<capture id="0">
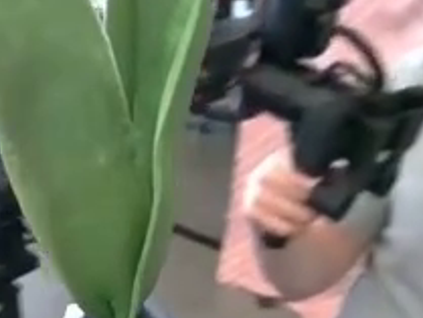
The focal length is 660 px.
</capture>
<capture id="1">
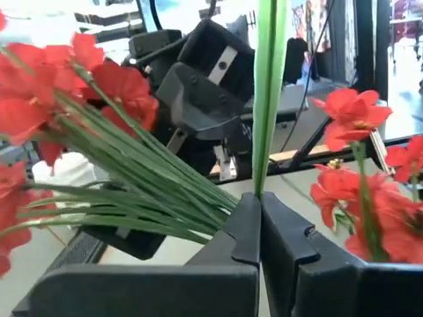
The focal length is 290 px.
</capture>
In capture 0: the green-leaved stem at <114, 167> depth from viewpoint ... 0.1 m
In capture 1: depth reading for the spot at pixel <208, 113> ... 0.2 m
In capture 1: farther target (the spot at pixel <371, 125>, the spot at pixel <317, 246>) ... the spot at pixel <371, 125>
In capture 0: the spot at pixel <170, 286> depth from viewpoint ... 2.4 m
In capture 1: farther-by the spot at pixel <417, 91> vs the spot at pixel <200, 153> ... 3.3 m
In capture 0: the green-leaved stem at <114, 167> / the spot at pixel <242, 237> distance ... 2.3 m
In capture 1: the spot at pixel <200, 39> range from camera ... 0.2 m
